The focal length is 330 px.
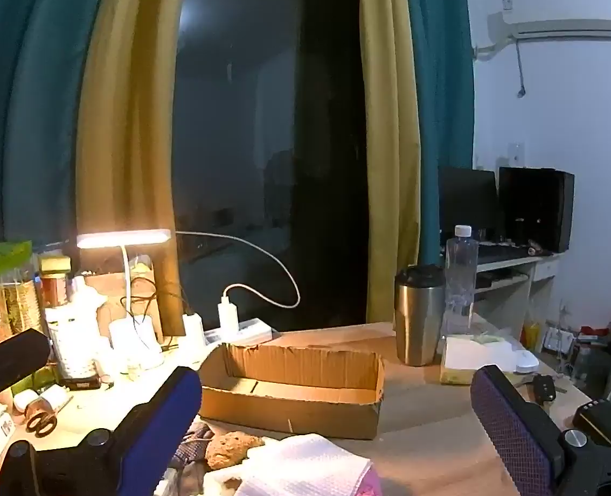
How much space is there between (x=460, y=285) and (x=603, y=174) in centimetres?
168.4

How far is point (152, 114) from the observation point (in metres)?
0.656

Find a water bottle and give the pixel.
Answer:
(460, 274)

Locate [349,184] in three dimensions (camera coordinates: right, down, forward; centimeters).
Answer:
(16.3, -23.9, 121.9)

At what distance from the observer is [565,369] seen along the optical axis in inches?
56.80

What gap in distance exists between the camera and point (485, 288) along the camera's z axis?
1235 mm

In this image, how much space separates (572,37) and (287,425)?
8.141 ft

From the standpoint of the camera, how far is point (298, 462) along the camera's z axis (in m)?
0.296

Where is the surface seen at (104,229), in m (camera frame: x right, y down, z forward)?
(-0.467, -0.051, 0.667)

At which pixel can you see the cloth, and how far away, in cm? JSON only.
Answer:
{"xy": [287, 490], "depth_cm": 26.1}

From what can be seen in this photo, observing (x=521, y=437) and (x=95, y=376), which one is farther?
(x=95, y=376)

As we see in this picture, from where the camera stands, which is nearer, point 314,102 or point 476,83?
point 314,102

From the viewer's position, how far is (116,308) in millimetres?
595

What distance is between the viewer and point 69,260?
489 millimetres

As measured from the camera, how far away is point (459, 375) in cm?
44.8

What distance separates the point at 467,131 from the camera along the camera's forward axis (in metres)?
1.510

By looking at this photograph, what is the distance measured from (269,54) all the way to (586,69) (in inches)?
74.01

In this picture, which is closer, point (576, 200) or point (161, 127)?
point (161, 127)

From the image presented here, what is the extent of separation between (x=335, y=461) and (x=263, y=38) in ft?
3.978
